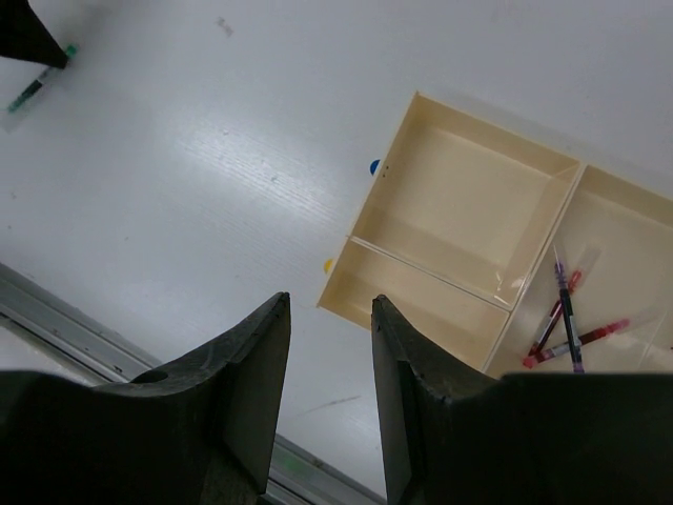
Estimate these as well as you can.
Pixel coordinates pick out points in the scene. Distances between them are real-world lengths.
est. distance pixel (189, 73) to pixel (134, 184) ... 5.8 inches.
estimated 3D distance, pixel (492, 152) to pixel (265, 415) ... 15.8 inches.
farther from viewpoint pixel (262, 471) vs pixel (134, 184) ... Pixel (134, 184).
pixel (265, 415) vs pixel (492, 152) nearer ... Pixel (265, 415).
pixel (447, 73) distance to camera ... 17.5 inches.
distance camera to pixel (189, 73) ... 19.0 inches.
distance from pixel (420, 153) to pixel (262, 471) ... 15.4 inches.
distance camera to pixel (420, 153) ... 17.6 inches.
